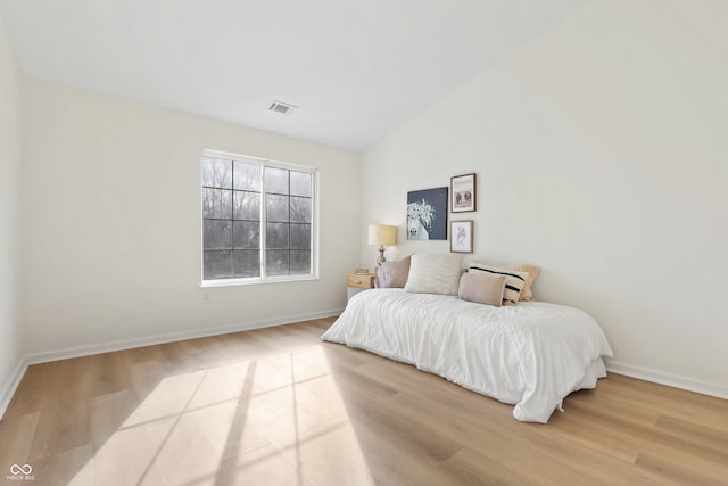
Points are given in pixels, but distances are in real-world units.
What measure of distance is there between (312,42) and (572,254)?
118 inches

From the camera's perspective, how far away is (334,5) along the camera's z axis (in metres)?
2.68

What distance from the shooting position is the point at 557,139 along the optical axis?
3.23 metres

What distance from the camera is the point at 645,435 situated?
1949 millimetres

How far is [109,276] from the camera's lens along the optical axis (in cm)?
334

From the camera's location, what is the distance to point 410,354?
3.03 metres

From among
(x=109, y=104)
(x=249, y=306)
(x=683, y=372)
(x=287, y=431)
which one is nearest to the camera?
(x=287, y=431)

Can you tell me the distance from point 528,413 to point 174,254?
3569 millimetres

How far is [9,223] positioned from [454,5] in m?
3.81

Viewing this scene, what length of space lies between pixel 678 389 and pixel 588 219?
4.72ft

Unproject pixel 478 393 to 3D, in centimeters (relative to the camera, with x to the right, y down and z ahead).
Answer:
(83, 109, 249)

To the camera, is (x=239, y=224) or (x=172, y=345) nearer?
(x=172, y=345)

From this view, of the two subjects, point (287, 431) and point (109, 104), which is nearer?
point (287, 431)

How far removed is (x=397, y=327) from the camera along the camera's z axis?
3.17 m

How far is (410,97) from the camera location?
4035 millimetres

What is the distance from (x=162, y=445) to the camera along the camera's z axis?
1.82 meters

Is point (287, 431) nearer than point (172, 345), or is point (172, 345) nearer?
point (287, 431)

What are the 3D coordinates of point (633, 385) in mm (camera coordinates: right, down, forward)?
(2070, 1094, 2650)

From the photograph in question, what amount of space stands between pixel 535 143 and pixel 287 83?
100 inches

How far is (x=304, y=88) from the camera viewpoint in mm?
3598

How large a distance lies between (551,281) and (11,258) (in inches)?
177

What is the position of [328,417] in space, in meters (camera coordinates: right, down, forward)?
(-0.22, 1.07, 2.13)

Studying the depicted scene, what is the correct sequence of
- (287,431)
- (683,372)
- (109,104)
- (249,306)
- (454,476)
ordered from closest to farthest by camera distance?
(454,476), (287,431), (683,372), (109,104), (249,306)
